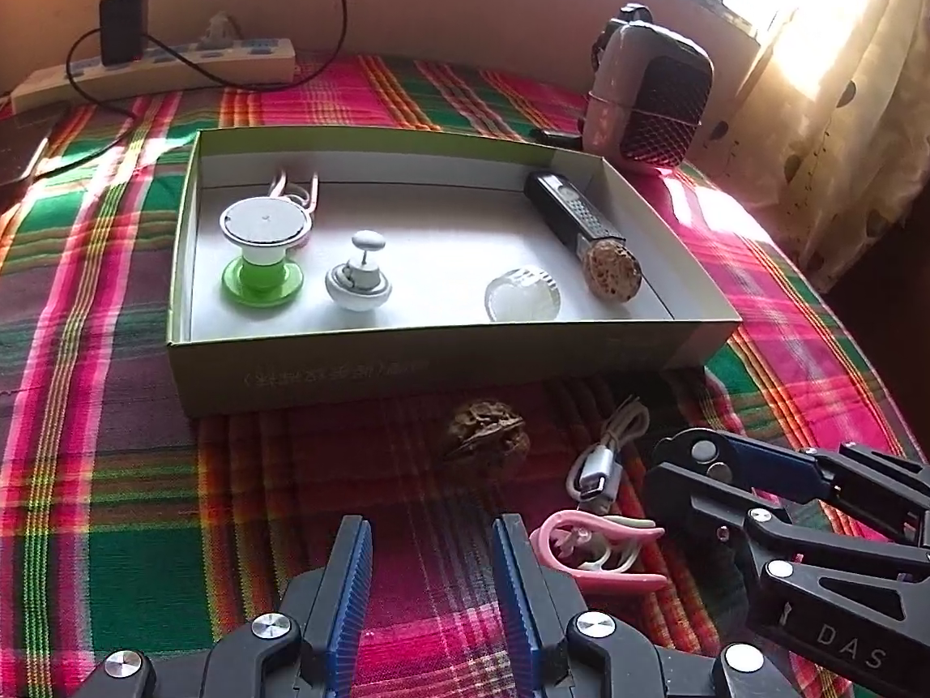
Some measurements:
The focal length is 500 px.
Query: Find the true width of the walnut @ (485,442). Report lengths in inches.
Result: 1.0 in
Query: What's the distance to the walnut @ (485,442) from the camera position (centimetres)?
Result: 14.7 cm
